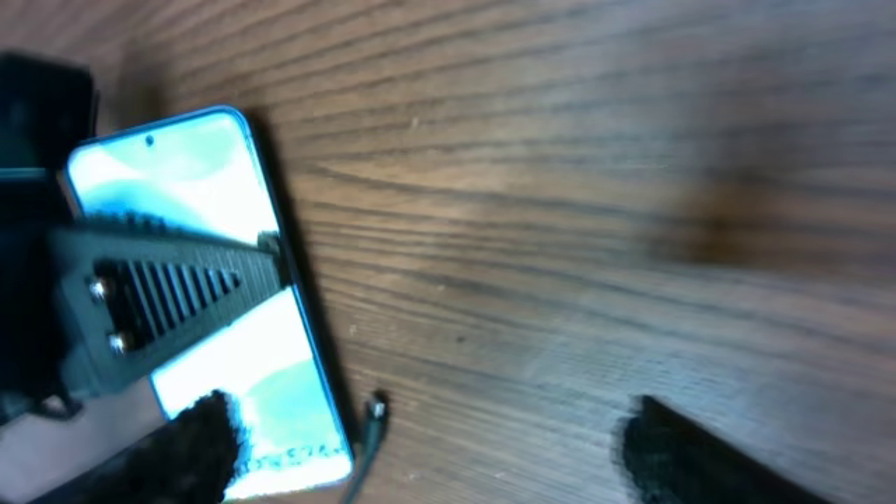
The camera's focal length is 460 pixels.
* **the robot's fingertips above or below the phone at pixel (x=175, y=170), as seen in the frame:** below
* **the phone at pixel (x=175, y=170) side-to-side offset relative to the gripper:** left 100 mm
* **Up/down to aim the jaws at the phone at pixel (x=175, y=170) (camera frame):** up
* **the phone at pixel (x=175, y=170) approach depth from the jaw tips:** 92 mm
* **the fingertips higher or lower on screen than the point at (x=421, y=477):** higher
